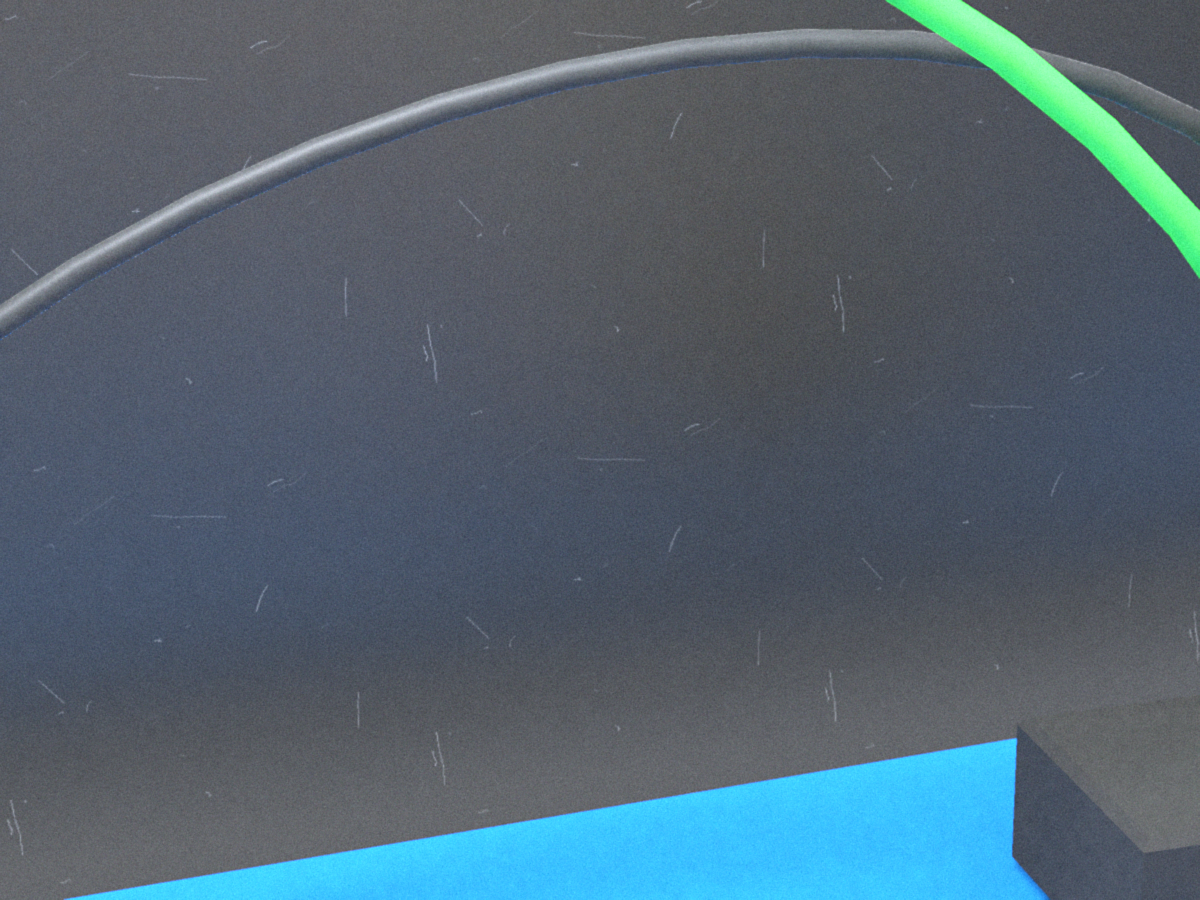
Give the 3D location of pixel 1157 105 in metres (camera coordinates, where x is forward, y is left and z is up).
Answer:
(0.621, -0.097, 0.060)

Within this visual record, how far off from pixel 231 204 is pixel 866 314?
22.2 cm

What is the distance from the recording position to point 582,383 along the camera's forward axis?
762 mm

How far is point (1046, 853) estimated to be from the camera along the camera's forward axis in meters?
0.691

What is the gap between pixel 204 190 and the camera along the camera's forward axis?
595 mm

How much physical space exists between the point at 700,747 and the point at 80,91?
0.212 meters

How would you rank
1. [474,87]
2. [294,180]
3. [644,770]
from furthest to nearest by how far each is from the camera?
1. [644,770]
2. [294,180]
3. [474,87]

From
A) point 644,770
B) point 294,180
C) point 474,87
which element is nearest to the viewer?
point 474,87

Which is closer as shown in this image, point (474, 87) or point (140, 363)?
point (474, 87)

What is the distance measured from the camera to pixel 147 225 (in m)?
0.593

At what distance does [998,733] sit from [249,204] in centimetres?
22.8

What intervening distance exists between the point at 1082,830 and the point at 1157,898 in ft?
0.087

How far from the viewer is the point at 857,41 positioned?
607 mm

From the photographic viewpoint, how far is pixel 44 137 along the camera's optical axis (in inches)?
27.67

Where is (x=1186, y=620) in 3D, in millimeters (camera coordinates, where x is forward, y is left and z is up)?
(839, -138, -40)

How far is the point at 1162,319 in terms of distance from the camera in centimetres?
80.9

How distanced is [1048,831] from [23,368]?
224 millimetres

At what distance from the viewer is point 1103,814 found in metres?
0.662

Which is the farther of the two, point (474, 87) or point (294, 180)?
point (294, 180)

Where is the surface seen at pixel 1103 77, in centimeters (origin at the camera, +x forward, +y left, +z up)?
(61.8, -8.7, 6.5)

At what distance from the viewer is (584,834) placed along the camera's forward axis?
723 mm

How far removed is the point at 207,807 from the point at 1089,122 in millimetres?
270

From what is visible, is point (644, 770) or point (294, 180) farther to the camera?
point (644, 770)
